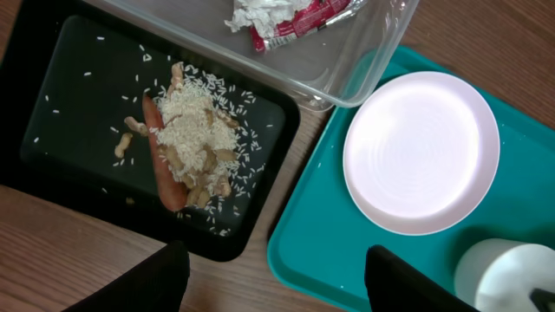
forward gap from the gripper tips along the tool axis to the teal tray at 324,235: 19 centimetres
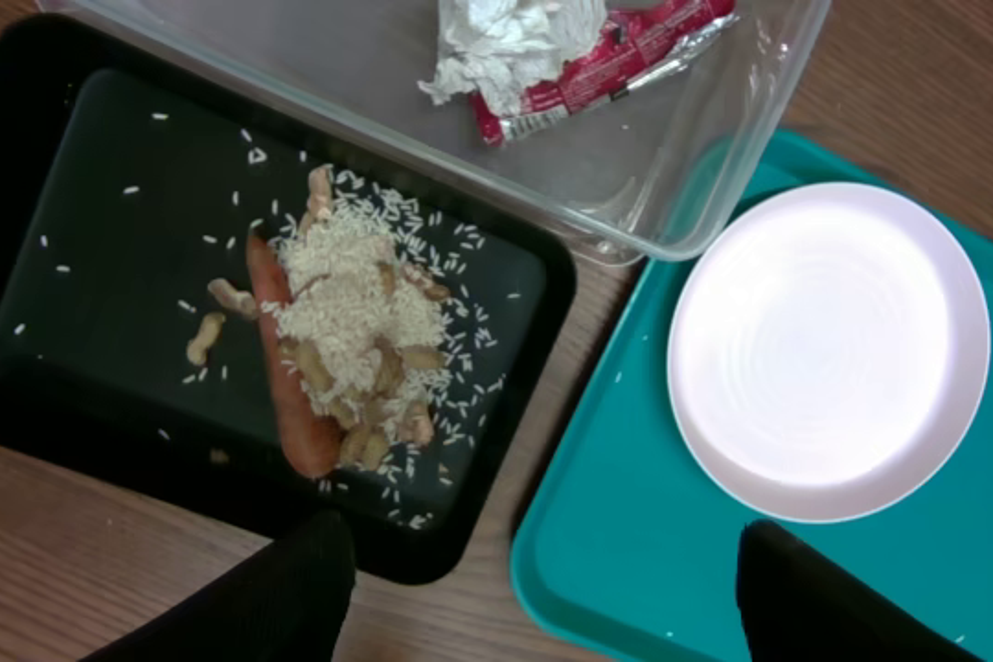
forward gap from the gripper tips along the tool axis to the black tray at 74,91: 24 centimetres
